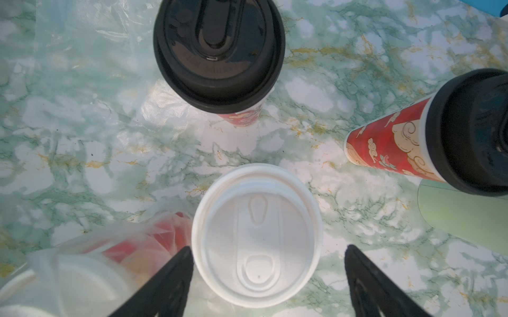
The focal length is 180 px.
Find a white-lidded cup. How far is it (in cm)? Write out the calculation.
Location: (258, 225)
Edge pixels: (193, 224), (321, 247)
Apparent span = √((321 - 193)² + (247 - 224)²) = 130 px
True span ≈ 8.4 cm
Distance = focal length × true span / apparent span = 180 × 8.4 / 130 = 11.6 cm
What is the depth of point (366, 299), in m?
0.079
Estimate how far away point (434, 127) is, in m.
0.135
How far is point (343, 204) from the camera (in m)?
0.295
